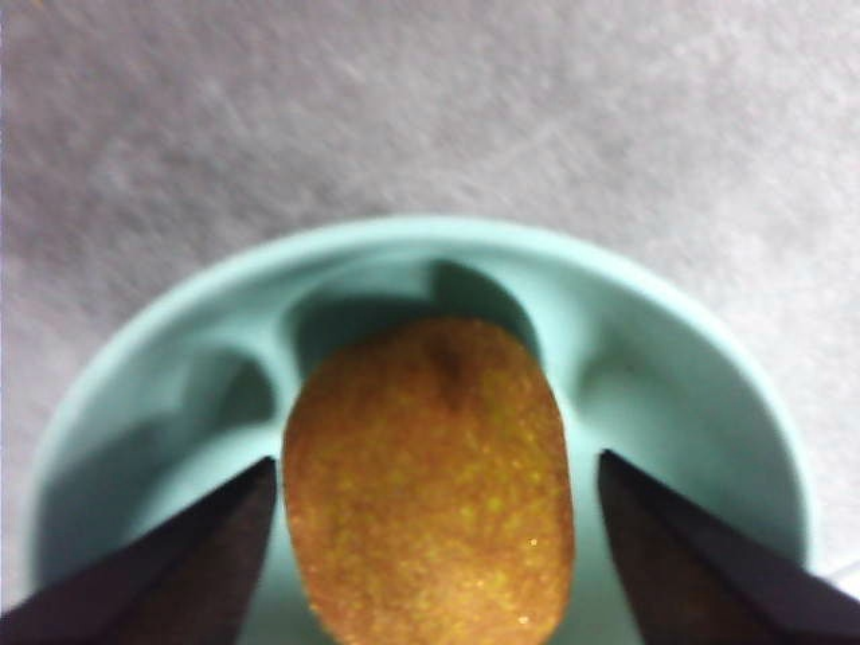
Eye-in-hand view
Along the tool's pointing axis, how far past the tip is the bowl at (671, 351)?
Approx. 11 millimetres.
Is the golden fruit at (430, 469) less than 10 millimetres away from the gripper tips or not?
No.
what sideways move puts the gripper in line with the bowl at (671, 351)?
Right: 46 millimetres.
